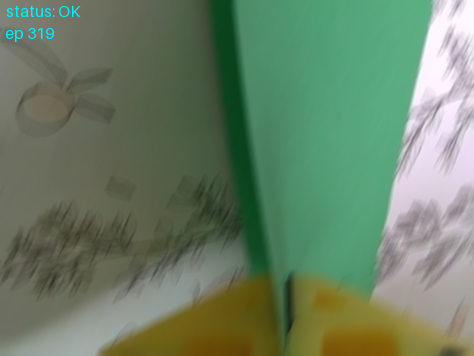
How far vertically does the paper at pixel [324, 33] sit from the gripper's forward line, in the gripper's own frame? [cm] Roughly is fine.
4 centimetres up
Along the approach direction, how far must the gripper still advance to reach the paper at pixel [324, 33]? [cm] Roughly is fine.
roughly 4 centimetres
